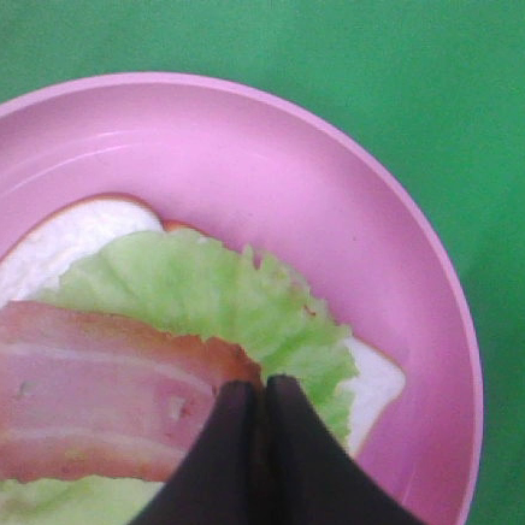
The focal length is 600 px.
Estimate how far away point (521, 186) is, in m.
0.253
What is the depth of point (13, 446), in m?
0.168
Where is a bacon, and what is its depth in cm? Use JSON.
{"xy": [81, 394], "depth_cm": 16.8}
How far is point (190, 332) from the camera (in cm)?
18.5
